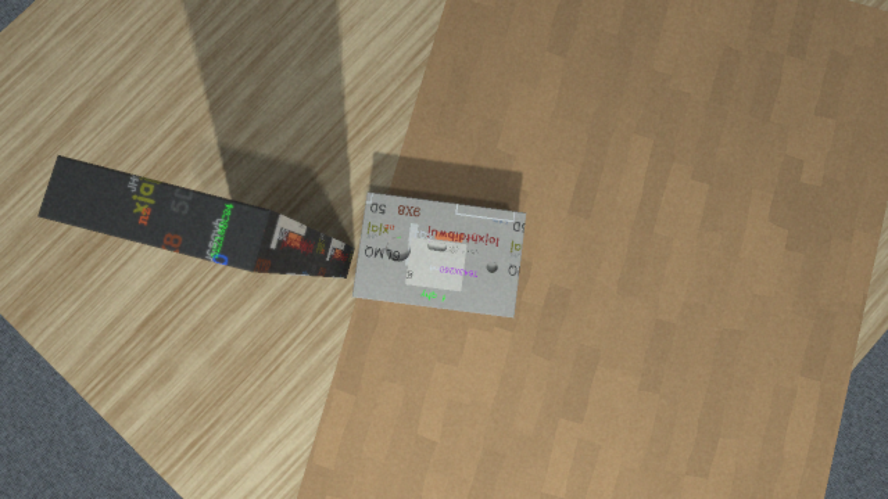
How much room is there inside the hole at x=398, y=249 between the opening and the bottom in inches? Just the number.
0.2
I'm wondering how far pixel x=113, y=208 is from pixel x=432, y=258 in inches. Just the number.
6.1
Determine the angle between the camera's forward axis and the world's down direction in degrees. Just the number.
4
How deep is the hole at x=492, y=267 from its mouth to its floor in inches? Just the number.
0.2
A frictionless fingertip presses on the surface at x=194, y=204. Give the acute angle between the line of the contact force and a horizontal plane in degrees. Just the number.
90
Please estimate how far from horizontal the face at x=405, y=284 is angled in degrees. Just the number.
0
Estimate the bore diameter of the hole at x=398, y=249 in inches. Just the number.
0.6
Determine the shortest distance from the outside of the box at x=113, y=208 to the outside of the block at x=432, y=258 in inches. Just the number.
0.4
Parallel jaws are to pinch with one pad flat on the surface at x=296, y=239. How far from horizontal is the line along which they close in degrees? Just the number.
0
